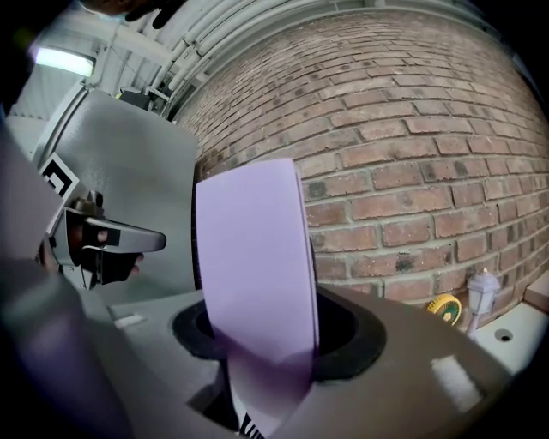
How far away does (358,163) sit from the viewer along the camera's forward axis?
246 millimetres

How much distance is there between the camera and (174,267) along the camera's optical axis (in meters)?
0.352

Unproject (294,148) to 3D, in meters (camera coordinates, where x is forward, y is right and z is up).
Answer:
(0.325, 0.056, 0.186)

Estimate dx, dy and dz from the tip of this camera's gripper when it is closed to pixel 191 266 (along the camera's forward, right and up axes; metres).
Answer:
(0.302, -0.293, -0.126)

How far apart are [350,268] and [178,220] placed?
0.525 meters

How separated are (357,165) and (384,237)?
0.162 meters

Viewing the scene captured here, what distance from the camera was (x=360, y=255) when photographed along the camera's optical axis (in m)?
0.234

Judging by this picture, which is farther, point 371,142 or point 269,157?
point 269,157

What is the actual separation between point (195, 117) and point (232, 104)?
495mm

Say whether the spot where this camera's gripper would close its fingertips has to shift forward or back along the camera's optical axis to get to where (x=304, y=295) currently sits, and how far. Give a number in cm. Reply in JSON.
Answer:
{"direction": "back", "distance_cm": 5.1}

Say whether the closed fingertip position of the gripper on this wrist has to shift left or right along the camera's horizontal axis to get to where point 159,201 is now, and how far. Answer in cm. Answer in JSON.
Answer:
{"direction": "left", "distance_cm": 36.5}

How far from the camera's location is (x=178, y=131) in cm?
39.2

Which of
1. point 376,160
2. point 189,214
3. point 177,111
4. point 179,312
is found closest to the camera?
point 179,312

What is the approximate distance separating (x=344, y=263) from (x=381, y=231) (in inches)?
4.03

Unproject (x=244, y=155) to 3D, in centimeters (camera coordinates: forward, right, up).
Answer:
(41.6, -10.1, 21.2)

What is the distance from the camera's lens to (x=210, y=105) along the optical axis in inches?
25.16

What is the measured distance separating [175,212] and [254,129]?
1.315ft

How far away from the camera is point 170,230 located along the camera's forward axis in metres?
0.361

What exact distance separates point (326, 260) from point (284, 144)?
0.325 metres

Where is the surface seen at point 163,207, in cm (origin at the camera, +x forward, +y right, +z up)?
(34.7, -36.2, 3.3)

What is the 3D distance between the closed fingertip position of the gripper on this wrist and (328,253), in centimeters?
20.7

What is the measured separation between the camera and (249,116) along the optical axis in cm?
43.1

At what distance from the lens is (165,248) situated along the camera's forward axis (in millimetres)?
338

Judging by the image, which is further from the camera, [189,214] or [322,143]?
[189,214]

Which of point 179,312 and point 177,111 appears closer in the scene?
point 179,312

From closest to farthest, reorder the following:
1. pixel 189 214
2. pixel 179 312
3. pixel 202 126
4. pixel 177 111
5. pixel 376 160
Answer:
pixel 179 312
pixel 376 160
pixel 189 214
pixel 202 126
pixel 177 111

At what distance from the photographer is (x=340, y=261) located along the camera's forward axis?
25.4 centimetres
